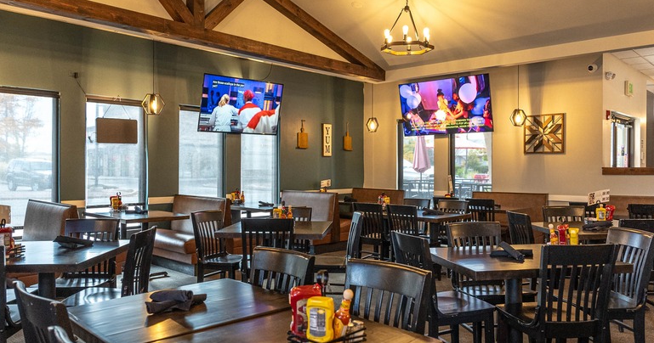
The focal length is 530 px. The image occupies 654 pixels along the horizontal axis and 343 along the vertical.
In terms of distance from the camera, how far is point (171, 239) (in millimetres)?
6816

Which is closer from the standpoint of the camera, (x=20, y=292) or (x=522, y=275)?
(x=20, y=292)

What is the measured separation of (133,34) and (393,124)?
542 cm

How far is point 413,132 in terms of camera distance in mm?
9816

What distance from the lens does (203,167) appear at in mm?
8327

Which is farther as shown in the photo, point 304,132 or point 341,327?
point 304,132

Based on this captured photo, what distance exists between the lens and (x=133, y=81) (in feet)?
24.3

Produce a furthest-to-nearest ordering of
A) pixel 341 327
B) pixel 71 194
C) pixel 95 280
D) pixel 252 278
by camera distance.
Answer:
pixel 71 194 > pixel 95 280 > pixel 252 278 > pixel 341 327

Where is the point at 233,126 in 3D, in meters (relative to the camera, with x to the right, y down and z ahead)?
(-1.46, -0.71, 8.31)

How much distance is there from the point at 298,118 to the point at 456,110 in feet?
9.12

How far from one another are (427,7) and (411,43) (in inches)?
63.3

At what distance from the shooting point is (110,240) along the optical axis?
424 cm

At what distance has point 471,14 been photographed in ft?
24.8

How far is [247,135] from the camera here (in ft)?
29.1

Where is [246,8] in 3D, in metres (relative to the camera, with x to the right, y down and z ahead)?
(-1.15, -2.33, 7.55)

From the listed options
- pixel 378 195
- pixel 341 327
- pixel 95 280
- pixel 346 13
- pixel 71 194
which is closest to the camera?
pixel 341 327

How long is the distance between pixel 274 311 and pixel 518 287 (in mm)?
1719

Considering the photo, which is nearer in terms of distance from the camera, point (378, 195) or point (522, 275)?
point (522, 275)

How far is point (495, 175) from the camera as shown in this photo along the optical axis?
907 cm

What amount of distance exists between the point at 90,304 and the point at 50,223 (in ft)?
12.5

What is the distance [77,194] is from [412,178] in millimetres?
5939

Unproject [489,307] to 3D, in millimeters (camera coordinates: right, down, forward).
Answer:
(997, 838, 3258)

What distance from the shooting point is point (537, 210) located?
27.4ft
